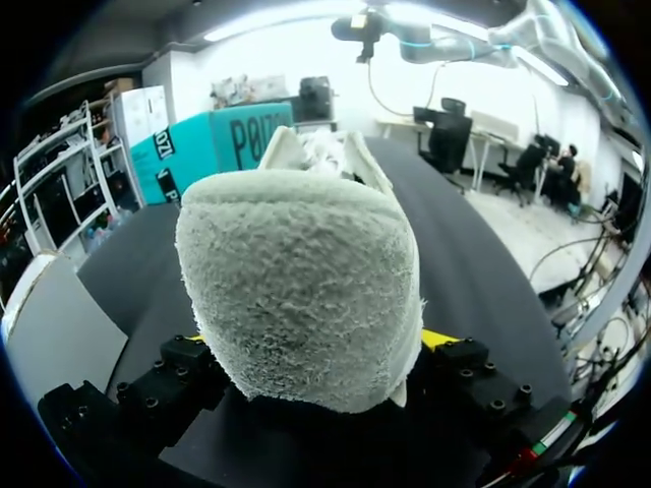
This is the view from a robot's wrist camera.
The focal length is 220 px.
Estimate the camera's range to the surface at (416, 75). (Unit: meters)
That's 2.006 m.
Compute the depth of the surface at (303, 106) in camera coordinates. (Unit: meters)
2.234 m.
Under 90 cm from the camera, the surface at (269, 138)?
Yes
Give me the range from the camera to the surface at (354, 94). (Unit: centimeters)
Its depth is about 229.2 cm.
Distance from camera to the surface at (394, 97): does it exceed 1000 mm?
Yes
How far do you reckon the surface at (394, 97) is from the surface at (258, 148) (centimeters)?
I get 280.9 cm.
